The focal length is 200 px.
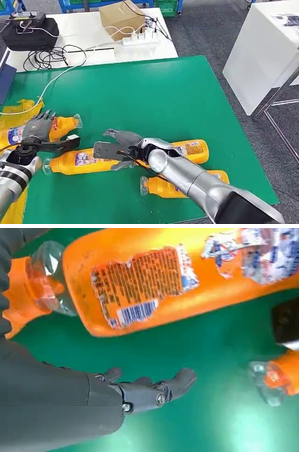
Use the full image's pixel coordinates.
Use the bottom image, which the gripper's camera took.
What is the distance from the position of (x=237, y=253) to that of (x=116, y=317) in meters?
0.107

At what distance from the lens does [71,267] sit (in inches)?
5.82

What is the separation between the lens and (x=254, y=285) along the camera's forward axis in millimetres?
176

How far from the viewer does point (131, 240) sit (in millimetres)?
147

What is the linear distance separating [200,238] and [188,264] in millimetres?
20

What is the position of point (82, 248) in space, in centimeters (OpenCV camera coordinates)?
(-5.0, -6.8, 14.9)

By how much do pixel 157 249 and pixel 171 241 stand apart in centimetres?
1.2

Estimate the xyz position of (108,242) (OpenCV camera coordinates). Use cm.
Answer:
(-3.0, -7.1, 14.7)

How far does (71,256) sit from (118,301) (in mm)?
47

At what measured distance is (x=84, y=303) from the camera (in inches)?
6.12

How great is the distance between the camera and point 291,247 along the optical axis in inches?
6.33

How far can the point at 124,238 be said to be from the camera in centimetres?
14.7

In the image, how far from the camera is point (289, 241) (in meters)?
0.158

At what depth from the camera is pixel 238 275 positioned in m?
0.166

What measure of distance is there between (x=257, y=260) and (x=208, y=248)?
4.4 cm

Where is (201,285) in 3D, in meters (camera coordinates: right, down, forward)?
(0.042, -0.044, 0.164)

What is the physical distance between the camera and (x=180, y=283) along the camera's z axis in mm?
159

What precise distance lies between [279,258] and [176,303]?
0.091 m
